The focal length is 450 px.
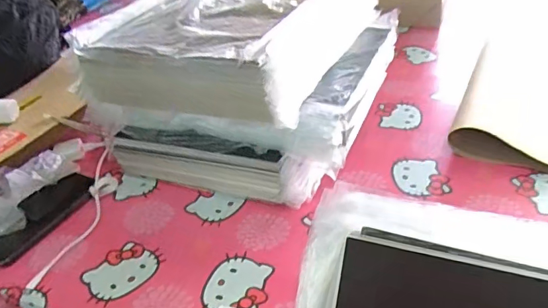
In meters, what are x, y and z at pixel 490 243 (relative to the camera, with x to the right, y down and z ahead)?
(0.154, 0.063, 0.310)

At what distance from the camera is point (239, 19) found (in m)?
0.617

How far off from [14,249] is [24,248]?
0.037ft

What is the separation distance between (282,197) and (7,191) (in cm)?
37.0

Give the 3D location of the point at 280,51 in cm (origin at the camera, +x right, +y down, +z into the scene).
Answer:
(0.8, -11.4, 51.9)

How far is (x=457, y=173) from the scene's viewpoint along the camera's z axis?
0.608 metres

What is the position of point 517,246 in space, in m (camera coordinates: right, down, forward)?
(0.171, 0.065, 0.304)

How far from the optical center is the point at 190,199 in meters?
0.630

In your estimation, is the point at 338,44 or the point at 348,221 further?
the point at 338,44

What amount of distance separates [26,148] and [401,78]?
624mm

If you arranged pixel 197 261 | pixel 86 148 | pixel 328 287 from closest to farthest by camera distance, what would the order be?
pixel 328 287
pixel 197 261
pixel 86 148

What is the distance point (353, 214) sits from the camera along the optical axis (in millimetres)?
349

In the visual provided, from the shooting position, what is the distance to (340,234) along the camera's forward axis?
340 mm

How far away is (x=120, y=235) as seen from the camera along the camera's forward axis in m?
0.580

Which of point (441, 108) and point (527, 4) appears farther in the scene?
point (527, 4)

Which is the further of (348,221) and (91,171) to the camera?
(91,171)

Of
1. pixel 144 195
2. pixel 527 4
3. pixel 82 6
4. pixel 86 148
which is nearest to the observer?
pixel 144 195

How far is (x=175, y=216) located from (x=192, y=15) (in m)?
0.273

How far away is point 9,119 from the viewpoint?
678 millimetres

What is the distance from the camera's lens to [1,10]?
29.66 inches

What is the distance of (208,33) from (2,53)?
0.400m

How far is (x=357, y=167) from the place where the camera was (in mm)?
643

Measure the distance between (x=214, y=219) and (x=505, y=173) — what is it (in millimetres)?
397
